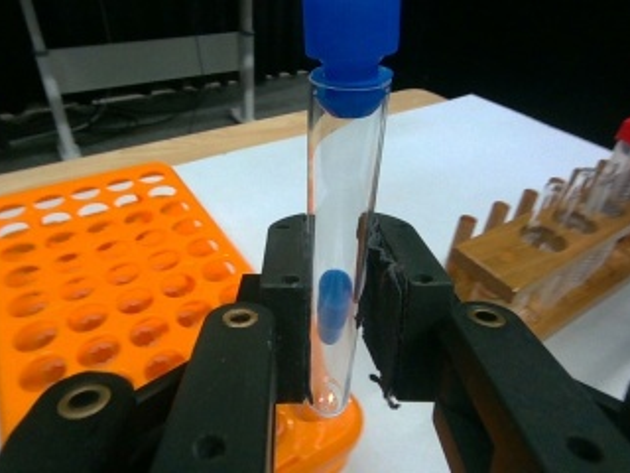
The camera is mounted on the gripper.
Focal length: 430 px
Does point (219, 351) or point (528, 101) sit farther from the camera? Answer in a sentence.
Point (528, 101) is further away.
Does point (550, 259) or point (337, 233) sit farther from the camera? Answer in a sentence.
Point (550, 259) is further away.
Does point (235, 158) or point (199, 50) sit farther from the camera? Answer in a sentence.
Point (199, 50) is further away.
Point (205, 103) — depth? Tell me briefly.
Roughly 208.7 centimetres.
